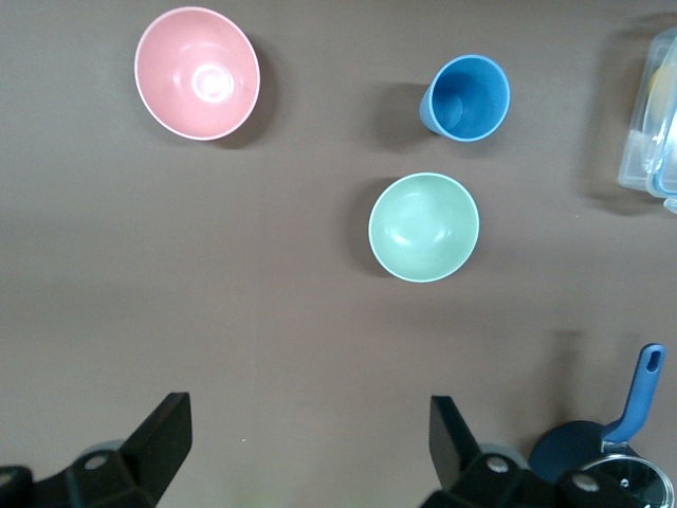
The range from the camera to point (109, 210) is 53 centimeters.
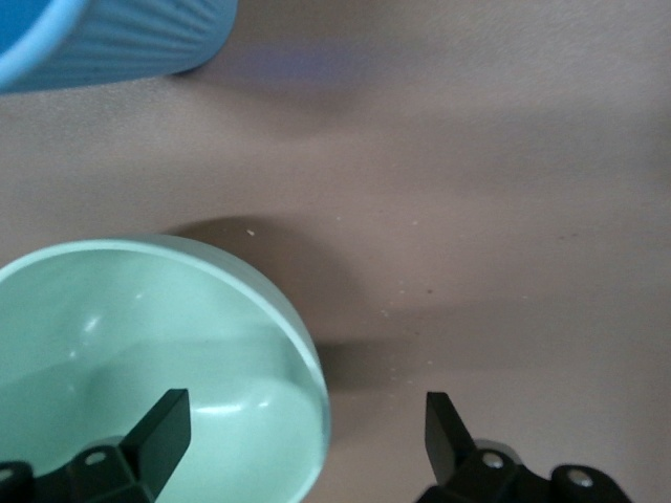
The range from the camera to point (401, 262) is 18 centimeters.
